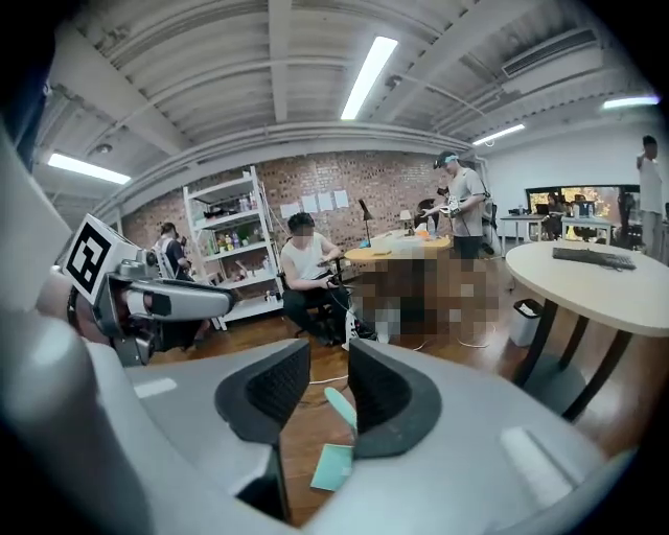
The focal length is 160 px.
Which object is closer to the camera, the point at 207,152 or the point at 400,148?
the point at 207,152

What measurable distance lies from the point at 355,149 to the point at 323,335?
9.042 ft

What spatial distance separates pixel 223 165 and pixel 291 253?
6.470ft

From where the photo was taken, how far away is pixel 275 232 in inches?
89.02

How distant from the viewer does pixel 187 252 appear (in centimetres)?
193.5

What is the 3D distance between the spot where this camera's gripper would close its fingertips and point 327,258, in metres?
1.224

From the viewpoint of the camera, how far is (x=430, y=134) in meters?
2.115

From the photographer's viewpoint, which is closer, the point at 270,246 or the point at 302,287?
the point at 302,287

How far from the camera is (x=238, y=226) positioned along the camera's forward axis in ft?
6.831

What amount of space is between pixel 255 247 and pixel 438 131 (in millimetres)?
3749

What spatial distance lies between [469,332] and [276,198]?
2741 millimetres

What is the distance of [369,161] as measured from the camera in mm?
2432

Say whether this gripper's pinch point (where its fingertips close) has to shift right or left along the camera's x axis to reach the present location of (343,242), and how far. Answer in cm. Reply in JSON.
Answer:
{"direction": "right", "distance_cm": 18.4}

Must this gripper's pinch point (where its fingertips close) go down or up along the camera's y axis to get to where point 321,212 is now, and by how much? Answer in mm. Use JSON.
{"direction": "up", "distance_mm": 794}

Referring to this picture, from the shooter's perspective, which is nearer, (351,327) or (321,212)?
(351,327)

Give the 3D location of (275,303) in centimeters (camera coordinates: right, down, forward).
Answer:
(-73.6, 56.1, 192.1)

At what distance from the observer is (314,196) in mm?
2316

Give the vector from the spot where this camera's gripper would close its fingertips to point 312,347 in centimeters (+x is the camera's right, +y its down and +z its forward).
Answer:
(-17.2, 71.5, 116.1)

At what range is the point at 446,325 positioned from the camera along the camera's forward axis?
110.6cm

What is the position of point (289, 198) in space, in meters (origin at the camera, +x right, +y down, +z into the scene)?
(-0.655, -0.940, 2.234)

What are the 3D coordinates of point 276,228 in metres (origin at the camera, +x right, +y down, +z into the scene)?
(-0.840, -0.479, 2.256)

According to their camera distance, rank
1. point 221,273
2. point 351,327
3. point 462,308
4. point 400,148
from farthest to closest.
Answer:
point 400,148
point 221,273
point 462,308
point 351,327

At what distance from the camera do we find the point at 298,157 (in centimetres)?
216.2

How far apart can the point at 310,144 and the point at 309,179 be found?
576mm

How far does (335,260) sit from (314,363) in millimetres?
863

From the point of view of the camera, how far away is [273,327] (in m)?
1.693

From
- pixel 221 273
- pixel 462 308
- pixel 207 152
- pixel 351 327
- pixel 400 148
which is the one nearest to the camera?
pixel 351 327
